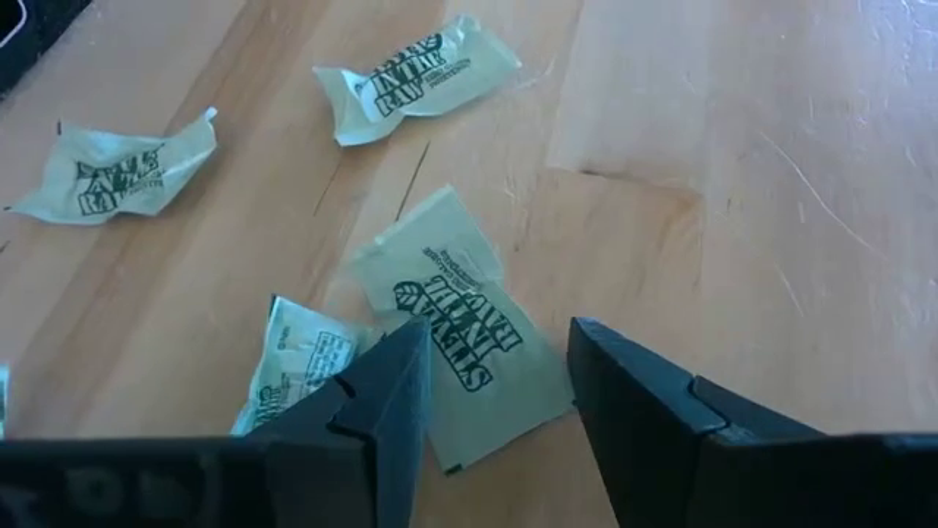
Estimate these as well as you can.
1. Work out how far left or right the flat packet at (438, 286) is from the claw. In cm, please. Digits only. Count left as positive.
1.7
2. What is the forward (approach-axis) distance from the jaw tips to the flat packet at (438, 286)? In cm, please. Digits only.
0.9
